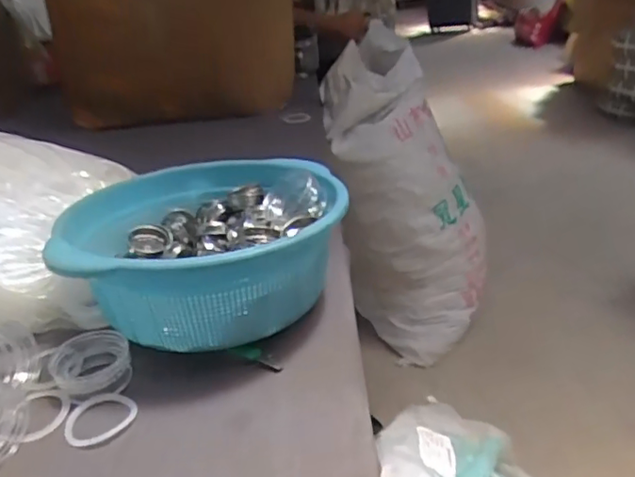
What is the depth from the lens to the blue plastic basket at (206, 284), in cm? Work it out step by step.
Opposite edges: (43, 248), (342, 218)
Actual span across the view ~ 31.3 cm
Apparent span = sqrt((342 - 43)**2 + (248 - 218)**2) = 301 px
Focal length ~ 580 px
Distance = focal length * actual span / apparent span = 580 * 31.3 / 301 = 60.3 cm
